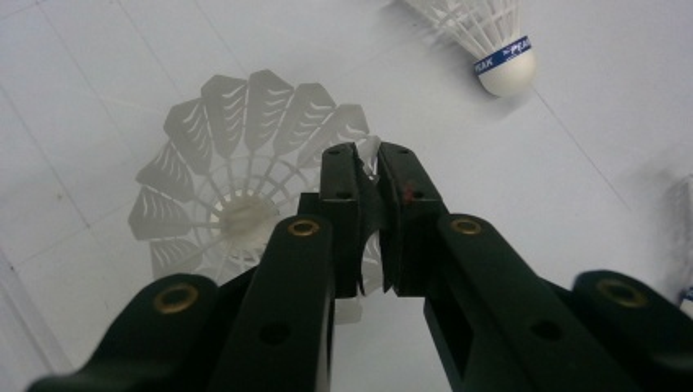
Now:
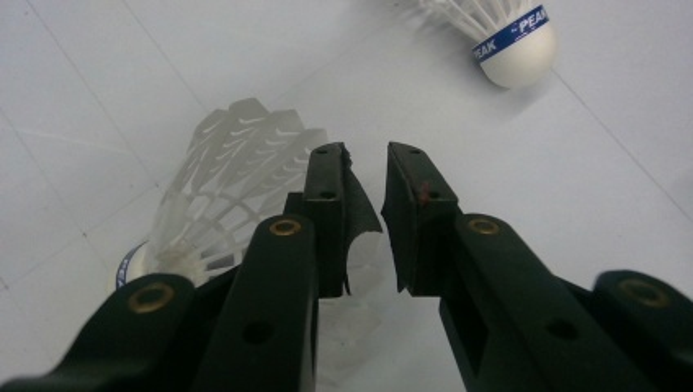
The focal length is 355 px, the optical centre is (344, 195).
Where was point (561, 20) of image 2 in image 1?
[539, 48]
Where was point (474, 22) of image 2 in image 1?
[477, 43]
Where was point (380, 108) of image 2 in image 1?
[399, 104]
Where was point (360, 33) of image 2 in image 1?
[385, 44]
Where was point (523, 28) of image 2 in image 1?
[513, 51]
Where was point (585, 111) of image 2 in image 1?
[554, 119]
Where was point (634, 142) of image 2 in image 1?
[589, 146]
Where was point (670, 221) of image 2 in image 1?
[612, 206]
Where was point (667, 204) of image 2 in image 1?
[610, 194]
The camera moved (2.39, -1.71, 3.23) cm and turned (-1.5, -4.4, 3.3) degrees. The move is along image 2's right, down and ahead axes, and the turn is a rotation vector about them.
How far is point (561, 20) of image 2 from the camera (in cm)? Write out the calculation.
Same point in image 1: (539, 48)
Lens distortion: small
With the camera's turn undone = (539, 48) rotated by (1.5, 4.4, -3.3) degrees = (569, 17)
Parallax in x = 569 - 561 = 8 px, too small to triangulate
Depth by eye ≈ 14.9 cm
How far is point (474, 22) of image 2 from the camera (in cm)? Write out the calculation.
Same point in image 1: (477, 43)
Lens distortion: small
With the camera's turn undone = (477, 43) rotated by (1.5, 4.4, -3.3) degrees = (501, 18)
Parallax in x = 501 - 474 = 27 px
Pixels from centre = 501 - 344 = 157 px
Depth = (focal length × move right - pixels from centre × move ahead) / parallax = (355 × 2.39 - 157 × 3.23) / 27 = (848.45 - 507.11) / 27 = 341.34 / 27 = 12.6 cm
